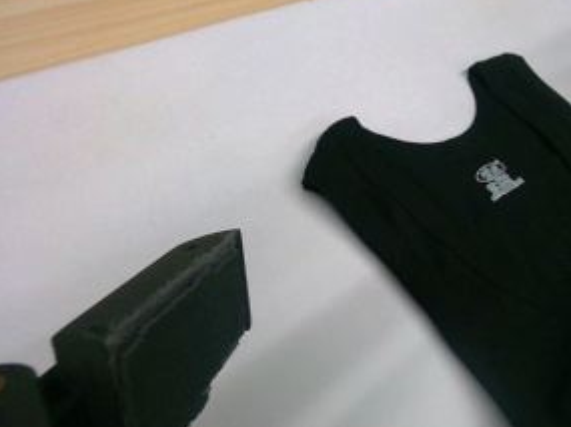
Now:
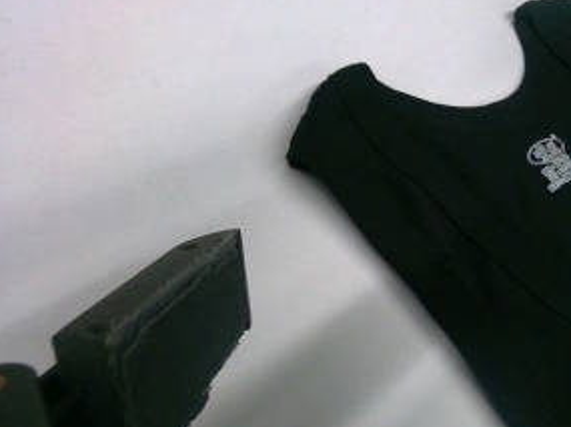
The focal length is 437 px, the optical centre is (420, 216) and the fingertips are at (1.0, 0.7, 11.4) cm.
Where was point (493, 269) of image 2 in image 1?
[450, 257]
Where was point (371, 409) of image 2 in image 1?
[360, 375]
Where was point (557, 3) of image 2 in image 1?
[501, 61]
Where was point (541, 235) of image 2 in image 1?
[485, 232]
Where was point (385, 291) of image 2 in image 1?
[375, 277]
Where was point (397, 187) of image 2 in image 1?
[379, 202]
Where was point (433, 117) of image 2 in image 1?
[405, 151]
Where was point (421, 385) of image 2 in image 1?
[403, 348]
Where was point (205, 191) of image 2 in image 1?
[246, 208]
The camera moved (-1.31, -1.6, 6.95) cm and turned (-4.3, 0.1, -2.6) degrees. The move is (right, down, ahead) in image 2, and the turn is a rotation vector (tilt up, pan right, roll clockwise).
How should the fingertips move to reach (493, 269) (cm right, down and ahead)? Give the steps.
Same point in image 1: (450, 257)
Lens distortion: small
Without the rotation = (450, 257) rotated by (4.3, -0.1, 2.6) degrees = (448, 225)
Parallax in x = 448 - 493 = -45 px
Pixels from centre = 448 - 420 = 28 px
Depth = (focal length * move right - pixels from centre * move ahead) / parallax = (437 * (-1.31) - 28 * 6.95) / (-45) = (-572.47 - 194.6) / (-45) = -767.07 / (-45) = 17.0 cm
Right of the camera = (x - centre x) * depth / focal length = (493 - 420) * 17.0 / 437 = 2.8 cm
Down from the camera = (y - centre y) * depth / focal length = (269 - 216) * 17.0 / 437 = 2.1 cm
Offset = (right, down, depth) - fingertips = (2.8, 2.1, 17.0) - (1.0, 0.7, 11.4) = (1.8, 1.4, 5.6) cm
If I closed now, would that point be between the fingertips? no
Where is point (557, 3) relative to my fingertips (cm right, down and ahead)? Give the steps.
Same point in image 1: (501, 61)
Lens distortion: small
Without the rotation = (501, 61) rotated by (4.3, -0.1, 2.6) degrees = (511, 27)
Parallax in x = 511 - 557 = -46 px
Pixels from centre = 511 - 420 = 91 px
Depth = (focal length * move right - pixels from centre * move ahead) / parallax = (437 * (-1.31) - 91 * 6.95) / (-46) = (-572.47 - 632.45) / (-46) = -1204.92 / (-46) = 26.2 cm
Right of the camera ~ 8.3 cm
Down from the camera ~ -12.9 cm
Offset = (right, down, depth) - fingertips = (8.3, -12.9, 26.2) - (1.0, 0.7, 11.4) = (7.3, -13.6, 14.8) cm
If I closed now, would that point be between the fingertips? no
